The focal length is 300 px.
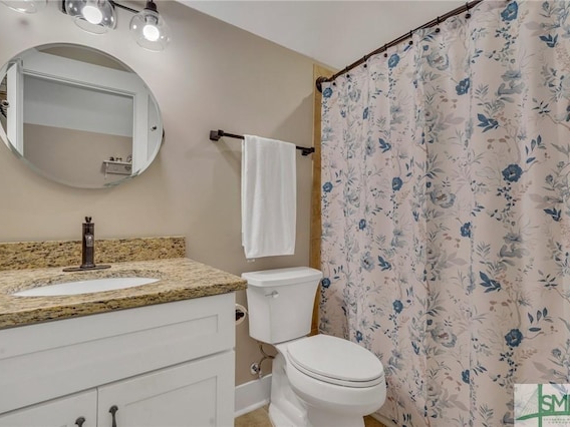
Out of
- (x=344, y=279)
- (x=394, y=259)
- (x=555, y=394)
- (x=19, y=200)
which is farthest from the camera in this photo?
(x=344, y=279)

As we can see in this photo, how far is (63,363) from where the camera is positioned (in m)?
0.75

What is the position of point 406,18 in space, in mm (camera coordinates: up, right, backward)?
(1119, 701, -1682)

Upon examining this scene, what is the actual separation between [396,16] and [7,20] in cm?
184

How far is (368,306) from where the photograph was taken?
1562 mm

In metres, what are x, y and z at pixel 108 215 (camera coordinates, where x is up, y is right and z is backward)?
(-0.01, -0.76, -1.31)

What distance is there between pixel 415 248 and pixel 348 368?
1.94ft

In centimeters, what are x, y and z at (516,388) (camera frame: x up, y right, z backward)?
(-63, 84, -104)

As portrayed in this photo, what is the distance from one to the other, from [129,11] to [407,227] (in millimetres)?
1594

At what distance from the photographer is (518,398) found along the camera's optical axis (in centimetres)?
104

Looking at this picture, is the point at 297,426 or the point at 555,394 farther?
the point at 297,426

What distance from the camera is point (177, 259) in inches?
55.6

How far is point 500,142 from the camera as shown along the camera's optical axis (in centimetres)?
108

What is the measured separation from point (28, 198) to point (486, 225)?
5.71ft

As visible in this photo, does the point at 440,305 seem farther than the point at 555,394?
Yes

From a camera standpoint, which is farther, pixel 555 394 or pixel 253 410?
pixel 253 410

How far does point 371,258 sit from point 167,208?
1057 millimetres

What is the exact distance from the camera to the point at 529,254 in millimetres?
1000

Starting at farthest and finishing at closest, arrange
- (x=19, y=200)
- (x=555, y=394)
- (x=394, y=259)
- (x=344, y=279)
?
(x=344, y=279) > (x=394, y=259) > (x=19, y=200) > (x=555, y=394)

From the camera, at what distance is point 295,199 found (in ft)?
5.86

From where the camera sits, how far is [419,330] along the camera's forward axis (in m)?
1.31

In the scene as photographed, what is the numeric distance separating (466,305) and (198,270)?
1.07 metres

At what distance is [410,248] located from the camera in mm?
1360
